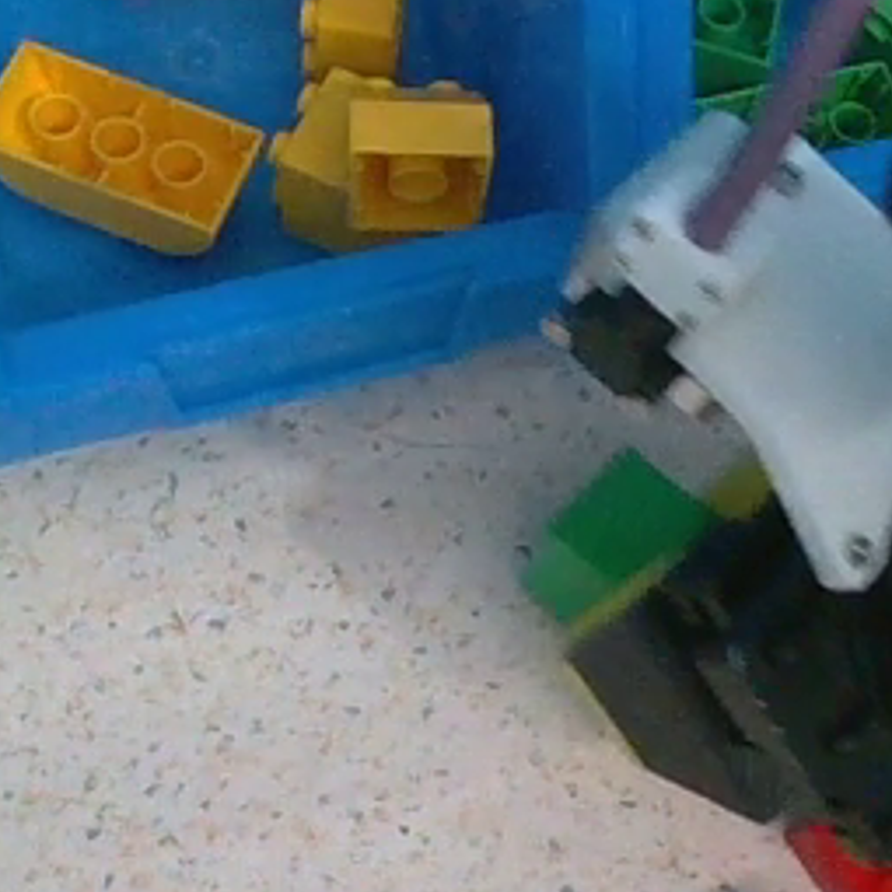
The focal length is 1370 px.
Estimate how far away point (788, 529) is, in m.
0.247
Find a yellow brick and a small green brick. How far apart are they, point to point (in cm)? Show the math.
Yellow brick: pixel (148, 166), depth ~ 33.4 cm
Small green brick: pixel (631, 522), depth ~ 31.6 cm
Gap across the image ~ 14.8 cm
Depth gap = 33.4 - 31.6 = 1.8 cm
Total distance = sqrt(gap across the image**2 + depth gap**2) = sqrt(14.8**2 + 1.8**2) = 14.9 cm
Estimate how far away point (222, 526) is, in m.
0.334
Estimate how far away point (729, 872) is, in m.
0.328
